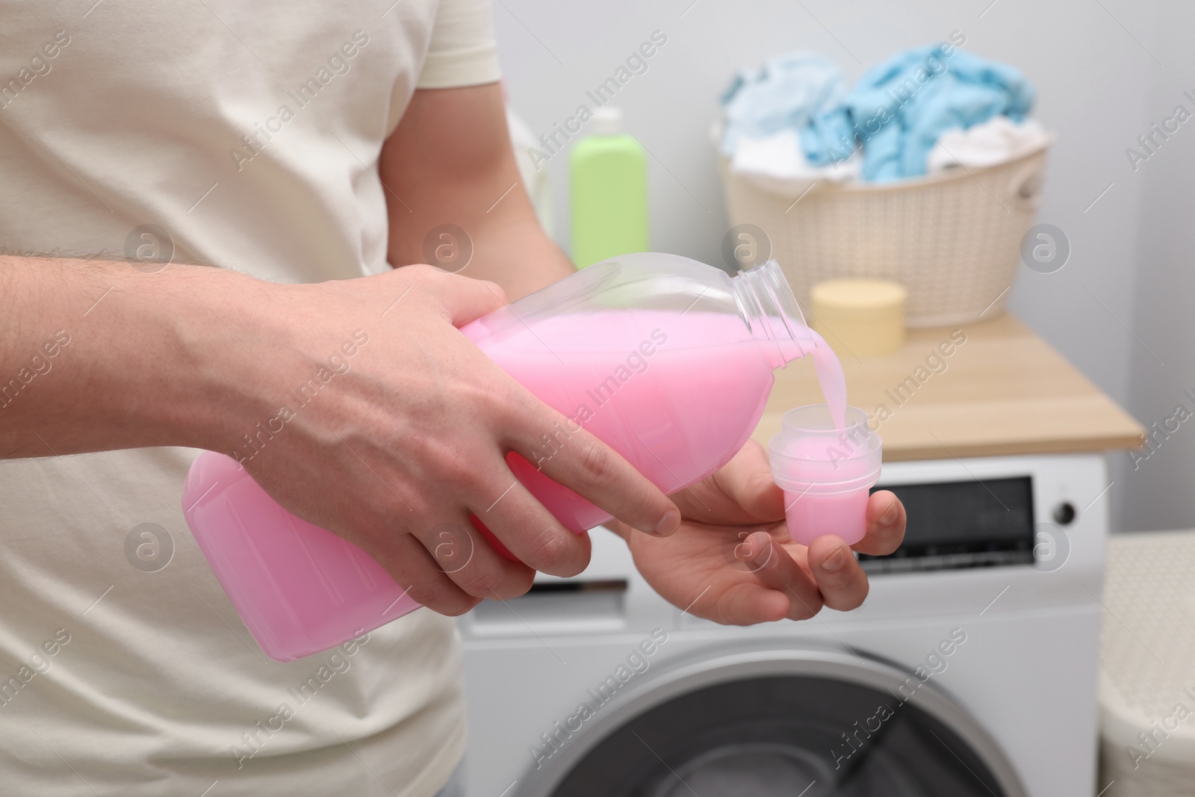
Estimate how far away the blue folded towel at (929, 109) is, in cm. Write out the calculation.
Opposite edges: (818, 163), (1004, 64)
Real span ≈ 29.1 cm
Apparent span = √((1004 - 818)² + (163 - 64)²) = 211 px
Focal length ≈ 970 px
Distance from the camera = focal length · real span / apparent span = 970 · 29.1 / 211 = 133.8 cm
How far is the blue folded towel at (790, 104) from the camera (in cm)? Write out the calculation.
Opposite edges: (724, 118), (841, 71)
Real span ≈ 18.0 cm
Apparent span = √((841 - 724)² + (118 - 71)²) = 126 px
Distance from the camera = focal length · real span / apparent span = 970 · 18.0 / 126 = 138.6 cm
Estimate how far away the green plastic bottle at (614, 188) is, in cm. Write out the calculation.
Opposite edges: (610, 107), (609, 257)
Real span ≈ 22.2 cm
Apparent span = √((610 - 609)² + (257 - 107)²) = 150 px
Distance from the camera = focal length · real span / apparent span = 970 · 22.2 / 150 = 143.6 cm
